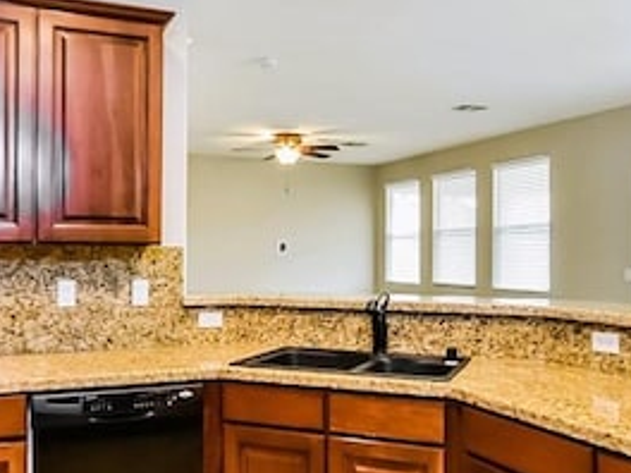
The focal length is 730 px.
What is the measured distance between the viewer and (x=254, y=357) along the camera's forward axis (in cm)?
295

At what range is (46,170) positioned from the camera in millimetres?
2795

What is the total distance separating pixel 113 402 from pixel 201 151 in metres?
7.07

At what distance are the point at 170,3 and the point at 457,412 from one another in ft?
7.03

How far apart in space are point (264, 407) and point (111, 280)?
98cm

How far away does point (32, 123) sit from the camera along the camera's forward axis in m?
2.77

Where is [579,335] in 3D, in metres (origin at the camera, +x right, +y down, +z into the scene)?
(0.96, 0.36, 2.73)

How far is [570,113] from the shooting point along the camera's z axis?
22.8 feet

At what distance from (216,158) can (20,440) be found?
759cm

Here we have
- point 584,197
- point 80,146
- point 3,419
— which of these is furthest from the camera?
point 584,197

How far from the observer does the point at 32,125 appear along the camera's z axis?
9.09 feet

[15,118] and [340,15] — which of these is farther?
[340,15]

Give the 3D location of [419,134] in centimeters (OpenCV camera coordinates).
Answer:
(113, -113, 820)

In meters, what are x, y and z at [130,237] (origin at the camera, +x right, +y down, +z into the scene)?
(-0.76, 0.00, 2.94)

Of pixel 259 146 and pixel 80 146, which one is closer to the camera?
pixel 80 146

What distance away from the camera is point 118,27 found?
2.94 meters

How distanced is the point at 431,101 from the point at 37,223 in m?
4.36

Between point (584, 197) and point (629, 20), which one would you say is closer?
point (629, 20)

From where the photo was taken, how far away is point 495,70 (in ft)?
17.7

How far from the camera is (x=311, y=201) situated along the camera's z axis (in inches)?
412

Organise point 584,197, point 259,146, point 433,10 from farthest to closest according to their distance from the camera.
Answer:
1. point 259,146
2. point 584,197
3. point 433,10

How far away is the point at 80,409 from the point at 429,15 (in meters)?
2.88

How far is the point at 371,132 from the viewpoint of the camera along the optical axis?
8003mm
